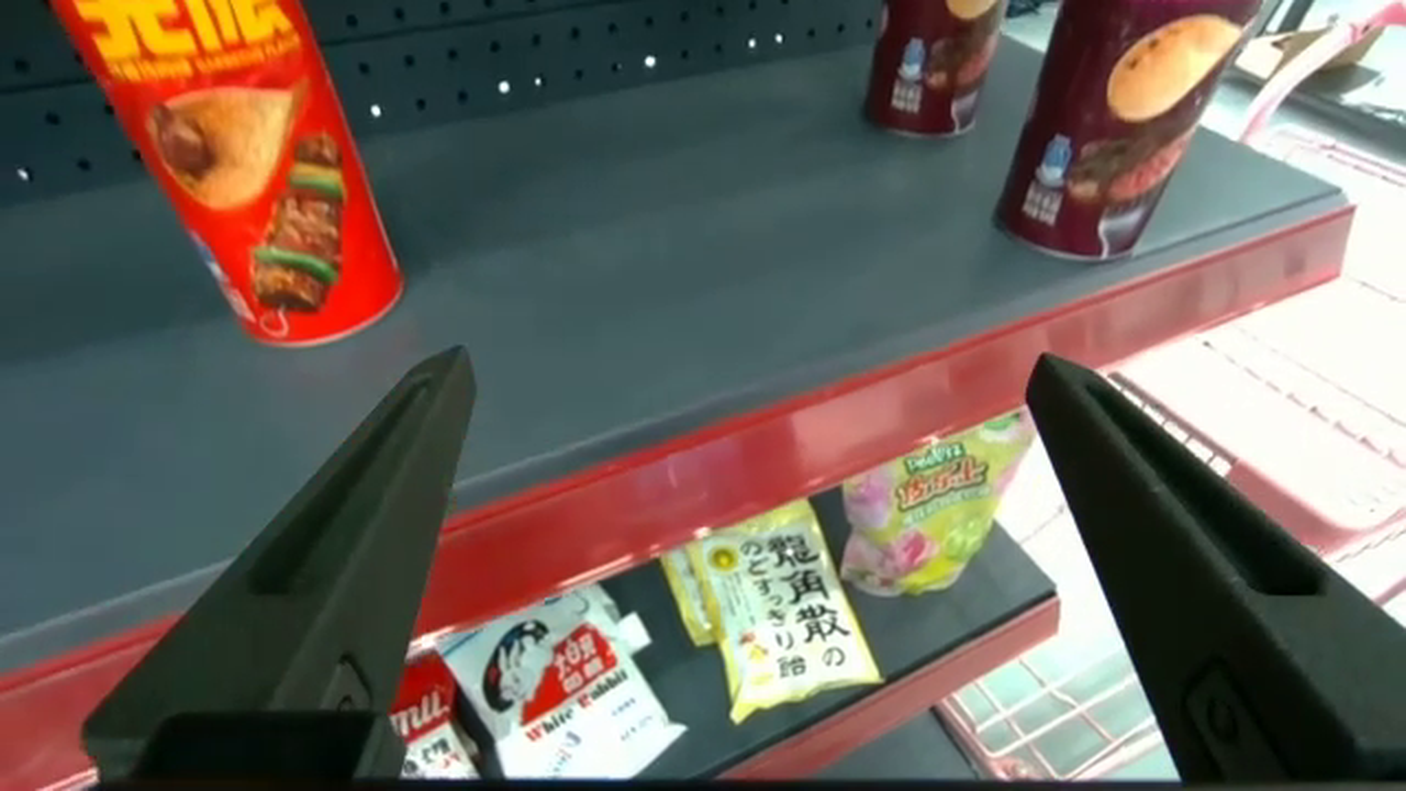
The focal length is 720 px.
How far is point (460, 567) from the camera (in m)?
0.23
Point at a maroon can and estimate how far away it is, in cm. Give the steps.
Location: (939, 34)
Opposite edges: (874, 49), (986, 73)
Size in pixels = sqrt((986 - 874)^2 + (73 - 49)^2) = 115 px
Real size: about 6.3 cm
Depth = focal length * real size / size in pixels = 720 * 6.3 / 115 = 39.4 cm
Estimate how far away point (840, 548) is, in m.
0.68
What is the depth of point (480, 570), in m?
0.24
